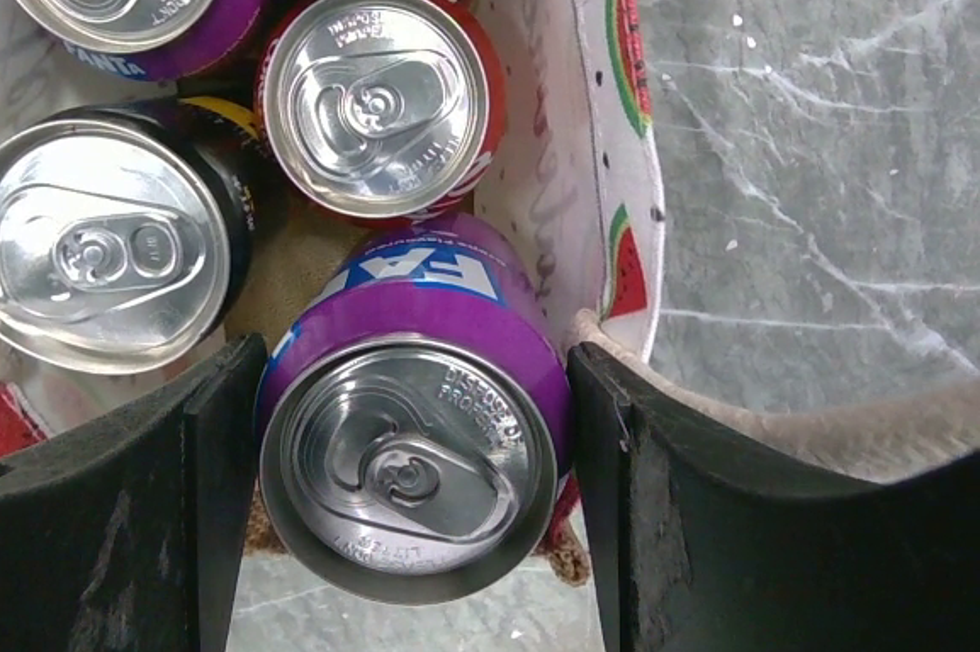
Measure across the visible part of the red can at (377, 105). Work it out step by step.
Actual size ≈ 5.8 cm
Edges: (275, 151), (496, 54)
Size in pixels = √((496 - 275)² + (151 - 54)²) = 241 px
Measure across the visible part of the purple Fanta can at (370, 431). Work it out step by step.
Actual size ≈ 5.7 cm
Edges: (262, 465), (563, 372)
Size in pixels = √((563 - 262)² + (465 - 372)²) = 315 px
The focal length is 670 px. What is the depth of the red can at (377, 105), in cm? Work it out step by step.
Distance from the camera = focal length × actual size / size in pixels = 670 × 5.8 / 241 = 16.1 cm
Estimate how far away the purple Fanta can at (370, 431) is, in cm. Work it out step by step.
Distance from the camera = focal length × actual size / size in pixels = 670 × 5.7 / 315 = 12.1 cm
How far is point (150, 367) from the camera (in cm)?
14.0
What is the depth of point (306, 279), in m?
0.27
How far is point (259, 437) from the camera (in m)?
0.12
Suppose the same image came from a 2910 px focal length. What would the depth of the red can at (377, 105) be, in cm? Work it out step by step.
Distance from the camera = focal length × actual size / size in pixels = 2910 × 5.8 / 241 = 70.0 cm
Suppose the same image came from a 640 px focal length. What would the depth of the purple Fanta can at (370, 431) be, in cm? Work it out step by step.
Distance from the camera = focal length × actual size / size in pixels = 640 × 5.7 / 315 = 11.6 cm
